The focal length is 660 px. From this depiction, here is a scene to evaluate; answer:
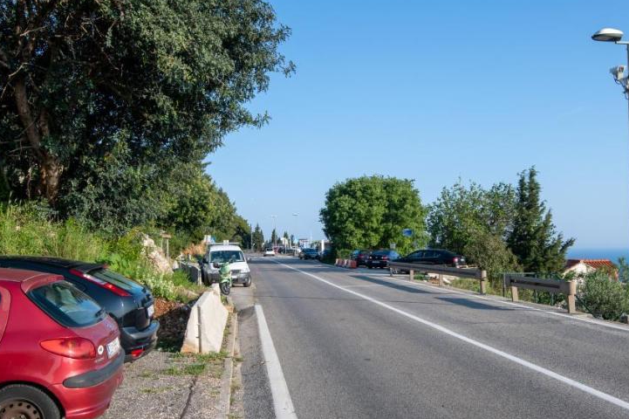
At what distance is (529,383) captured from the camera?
791cm

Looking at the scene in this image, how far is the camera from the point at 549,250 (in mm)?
48596

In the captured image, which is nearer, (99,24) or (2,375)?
(2,375)

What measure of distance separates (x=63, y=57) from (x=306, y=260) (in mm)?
60565

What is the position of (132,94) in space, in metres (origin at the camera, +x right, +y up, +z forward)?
(-4.55, 2.85, 16.92)

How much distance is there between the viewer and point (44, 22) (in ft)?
52.6

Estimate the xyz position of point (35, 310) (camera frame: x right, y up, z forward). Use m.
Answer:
(-2.31, -0.84, 5.52)

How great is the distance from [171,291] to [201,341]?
5.02m

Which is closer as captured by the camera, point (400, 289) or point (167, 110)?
point (167, 110)

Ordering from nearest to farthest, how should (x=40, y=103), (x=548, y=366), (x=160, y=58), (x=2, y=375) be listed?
(x=2, y=375) < (x=548, y=366) < (x=160, y=58) < (x=40, y=103)

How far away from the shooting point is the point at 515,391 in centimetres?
753

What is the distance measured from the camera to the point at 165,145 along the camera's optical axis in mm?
18672

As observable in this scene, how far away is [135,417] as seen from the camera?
21.4 ft

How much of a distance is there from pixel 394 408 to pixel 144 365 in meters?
3.85

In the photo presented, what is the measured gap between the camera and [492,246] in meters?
38.6

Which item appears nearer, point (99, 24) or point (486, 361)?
point (486, 361)

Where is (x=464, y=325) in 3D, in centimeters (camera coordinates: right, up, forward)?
(316, -244, 1362)

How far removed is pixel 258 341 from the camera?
1217 centimetres

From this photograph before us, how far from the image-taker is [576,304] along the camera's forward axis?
19214 mm

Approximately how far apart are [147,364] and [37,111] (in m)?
10.5

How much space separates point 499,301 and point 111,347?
15.5m

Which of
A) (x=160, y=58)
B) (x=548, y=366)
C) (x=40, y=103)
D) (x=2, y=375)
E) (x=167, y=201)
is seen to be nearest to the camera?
(x=2, y=375)

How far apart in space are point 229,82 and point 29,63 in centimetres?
488
